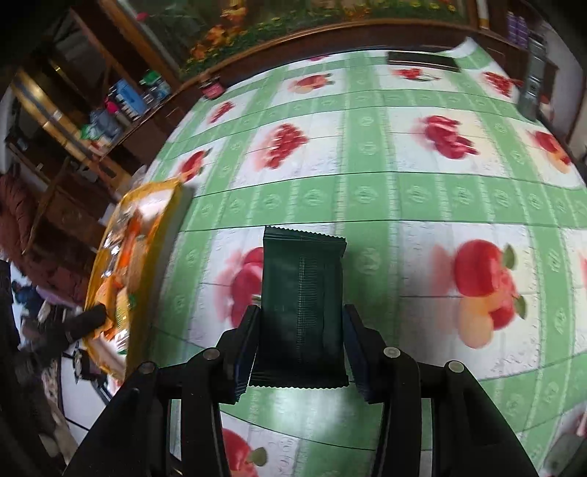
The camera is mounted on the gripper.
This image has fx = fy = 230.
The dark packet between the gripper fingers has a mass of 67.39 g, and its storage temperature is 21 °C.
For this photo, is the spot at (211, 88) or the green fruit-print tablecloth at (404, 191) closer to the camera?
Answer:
It looks like the green fruit-print tablecloth is nearer.
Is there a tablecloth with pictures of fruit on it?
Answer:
Yes, the tablecloth is printed with fruit.
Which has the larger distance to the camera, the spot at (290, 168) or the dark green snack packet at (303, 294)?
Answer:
The spot at (290, 168) is farther.
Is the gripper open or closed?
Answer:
The gripper is open, with its two fingers apart on either side of the packet.
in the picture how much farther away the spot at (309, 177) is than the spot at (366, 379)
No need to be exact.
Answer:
0.17m behind.
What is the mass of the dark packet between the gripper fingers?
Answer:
The dark packet has a mass of 67.39 g.
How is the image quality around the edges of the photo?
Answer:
Grainy and a bit blurry
